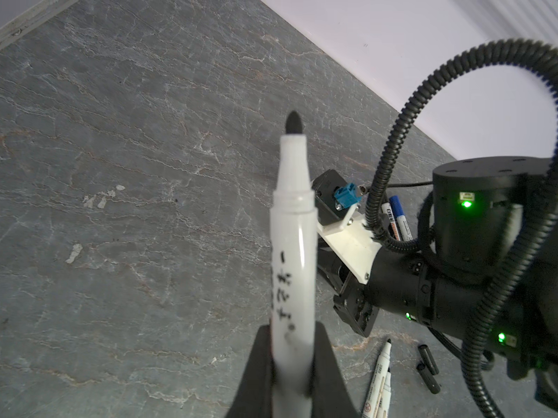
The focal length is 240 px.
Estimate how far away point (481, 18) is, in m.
0.38
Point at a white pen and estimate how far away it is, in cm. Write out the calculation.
Pixel: (292, 253)
Opposite edges: (271, 264), (316, 264)
Apparent size = 316 − 271 = 45 px
Actual size ≈ 1.3 cm
Distance from the camera = focal length × actual size / apparent size = 240 × 1.3 / 45 = 6.9 cm
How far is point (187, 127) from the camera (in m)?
0.30
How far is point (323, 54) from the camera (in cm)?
46.2
